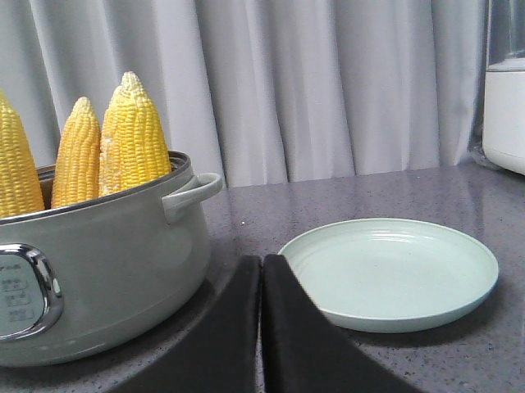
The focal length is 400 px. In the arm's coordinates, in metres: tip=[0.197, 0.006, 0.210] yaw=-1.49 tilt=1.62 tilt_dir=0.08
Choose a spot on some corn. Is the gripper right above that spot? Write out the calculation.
Corn: at (75, 184)
Going straight down, the gripper lands: below the picture
Gap right in the picture ≈ -0.211 m
Gap up in the picture ≈ 0.322 m
Picture right, in the arm's axes = (cos(yaw), sin(yaw)) = (cos(-1.49), sin(-1.49)) = (0.081, -0.997)
Picture up, in the arm's axes = (-sin(yaw), cos(yaw)) = (0.997, 0.081)
Move = gap right × picture right + gap up × picture up = -0.211 × (0.081, -0.997) + 0.322 × (0.997, 0.081) = (0.304, 0.236) m
Goal = tip + move = (0.197, 0.006) + (0.304, 0.236) = (0.501, 0.242) m
Length of the move = √(0.304² + 0.236²) = 0.385 m
Lined up (within 0.02 m)? 0.385 ≥ 0.02, so no
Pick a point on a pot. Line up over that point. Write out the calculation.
Pot: at (95, 270)
Going straight down, the gripper lands: below the picture
Gap right in the picture ≈ -0.137 m
Gap up in the picture ≈ 0.170 m
Picture right, in the arm's axes = (cos(yaw), sin(yaw)) = (cos(-1.49), sin(-1.49)) = (0.081, -0.997)
Picture up, in the arm's axes = (-sin(yaw), cos(yaw)) = (0.997, 0.081)
Move = gap right × picture right + gap up × picture up = -0.137 × (0.081, -0.997) + 0.170 × (0.997, 0.081) = (0.158, 0.150) m
Goal = tip + move = (0.197, 0.006) + (0.158, 0.150) = (0.355, 0.156) m
Length of the move = √(0.158² + 0.150²) = 0.218 m
Lined up before moving (within 0.02 m)? 0.218 ≥ 0.02, so no
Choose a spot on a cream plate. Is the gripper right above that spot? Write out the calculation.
Cream plate: at (378, 274)
Going straight down, the gripper lands: below the picture
Gap right in the picture ≈ 0.094 m
Gap up in the picture ≈ 0.247 m
Picture right, in the arm's axes = (cos(yaw), sin(yaw)) = (cos(-1.49), sin(-1.49)) = (0.081, -0.997)
Picture up, in the arm's axes = (-sin(yaw), cos(yaw)) = (0.997, 0.081)
Move = gap right × picture right + gap up × picture up = 0.094 × (0.081, -0.997) + 0.247 × (0.997, 0.081) = (0.254, -0.074) m
Goal = tip + move = (0.197, 0.006) + (0.254, -0.074) = (0.451, -0.068) m
Length of the move = √(0.254² + (-0.074)²) = 0.265 m
Lined up (within 0.02 m)? 0.265 ≥ 0.02, so no
